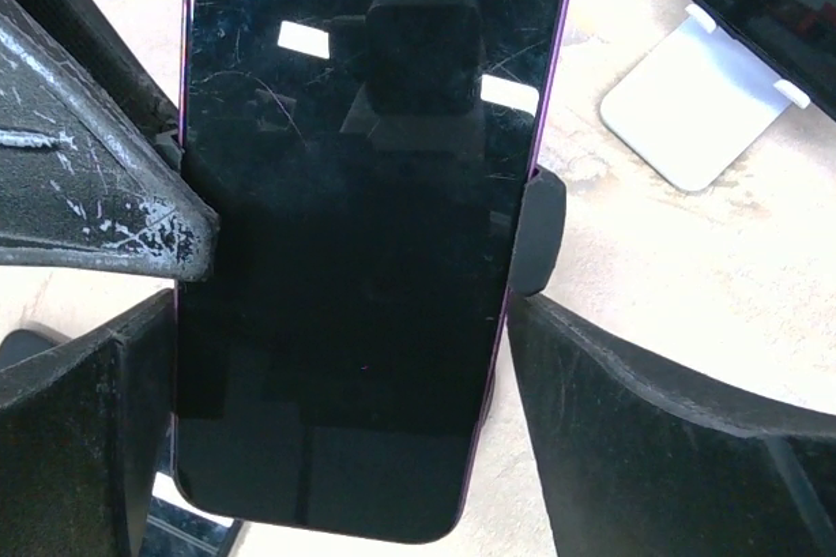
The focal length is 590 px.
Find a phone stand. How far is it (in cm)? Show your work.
Pixel: (696, 101)
Edge pixels: (647, 56), (747, 148)
Span in the image = √((747 - 647)² + (148 - 56)²) = 136 px
Physical span ≈ 6.7 cm
Depth = focal length · physical span / span in the image = 590 · 6.7 / 136 = 29.1 cm
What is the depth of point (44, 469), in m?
0.081
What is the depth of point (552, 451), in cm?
11.8
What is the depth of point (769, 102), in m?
0.291
